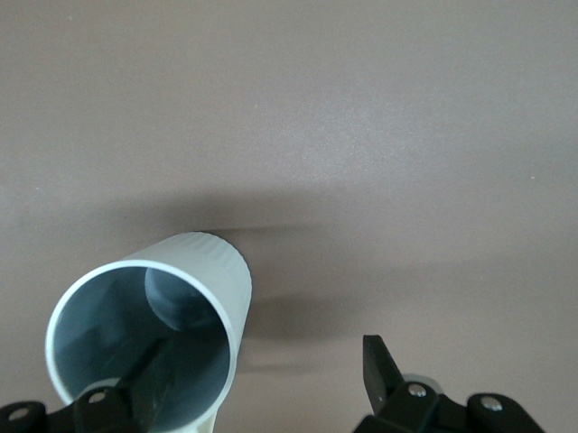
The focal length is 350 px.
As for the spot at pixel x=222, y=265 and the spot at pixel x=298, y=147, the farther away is the spot at pixel x=298, y=147.
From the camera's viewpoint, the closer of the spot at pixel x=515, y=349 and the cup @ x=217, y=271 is the cup @ x=217, y=271.
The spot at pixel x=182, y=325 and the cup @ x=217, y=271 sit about 9 cm from each other.
